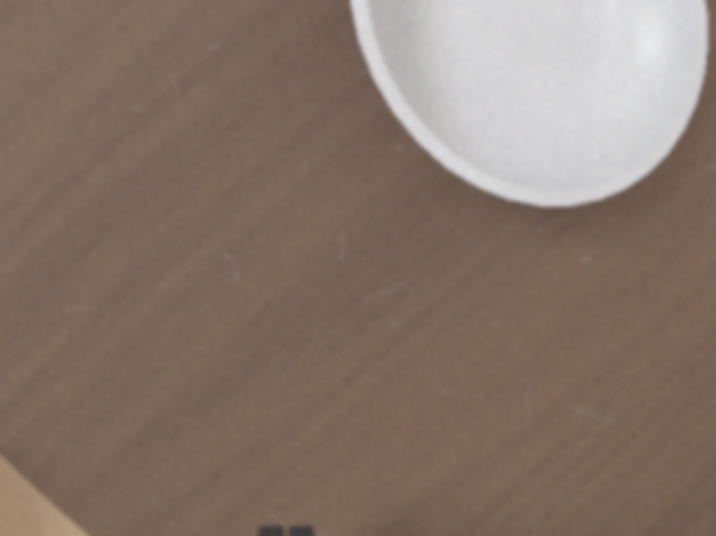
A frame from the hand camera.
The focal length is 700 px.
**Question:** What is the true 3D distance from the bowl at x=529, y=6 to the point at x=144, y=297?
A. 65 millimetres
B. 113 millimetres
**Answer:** B. 113 millimetres

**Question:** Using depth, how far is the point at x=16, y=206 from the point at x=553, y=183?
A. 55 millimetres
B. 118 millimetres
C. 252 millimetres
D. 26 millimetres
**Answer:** B. 118 millimetres

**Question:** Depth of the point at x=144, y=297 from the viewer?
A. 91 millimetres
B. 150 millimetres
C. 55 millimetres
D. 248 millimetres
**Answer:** B. 150 millimetres

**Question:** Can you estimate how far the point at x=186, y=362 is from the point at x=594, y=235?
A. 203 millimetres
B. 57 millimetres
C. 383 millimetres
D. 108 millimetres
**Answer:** D. 108 millimetres

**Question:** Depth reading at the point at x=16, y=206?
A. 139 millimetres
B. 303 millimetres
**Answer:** A. 139 millimetres

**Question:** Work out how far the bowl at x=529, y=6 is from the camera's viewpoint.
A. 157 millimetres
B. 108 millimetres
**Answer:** A. 157 millimetres

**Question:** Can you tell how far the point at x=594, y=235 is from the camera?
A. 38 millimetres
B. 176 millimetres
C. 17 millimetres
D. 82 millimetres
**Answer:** B. 176 millimetres

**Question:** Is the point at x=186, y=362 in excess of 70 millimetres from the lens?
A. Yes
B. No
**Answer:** A. Yes

